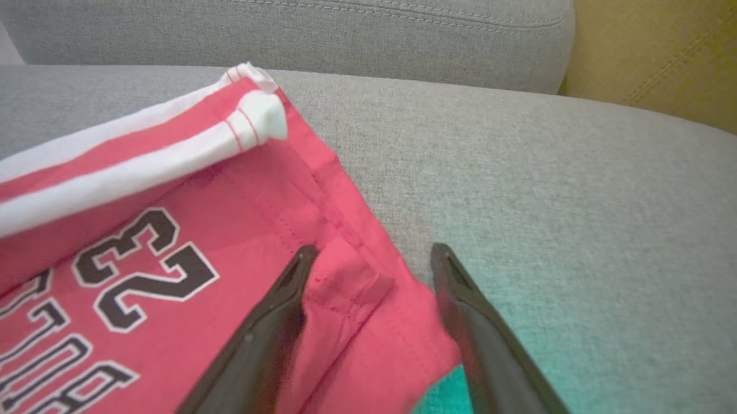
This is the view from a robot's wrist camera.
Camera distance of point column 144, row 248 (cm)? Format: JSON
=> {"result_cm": 8.9}
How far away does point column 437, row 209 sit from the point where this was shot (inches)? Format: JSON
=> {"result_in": 4.4}
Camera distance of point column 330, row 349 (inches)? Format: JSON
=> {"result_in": 3.3}
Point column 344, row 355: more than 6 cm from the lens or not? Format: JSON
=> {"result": true}
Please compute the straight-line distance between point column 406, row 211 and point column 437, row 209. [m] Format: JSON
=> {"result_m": 0.013}
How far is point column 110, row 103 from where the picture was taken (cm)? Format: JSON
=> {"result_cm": 12.6}
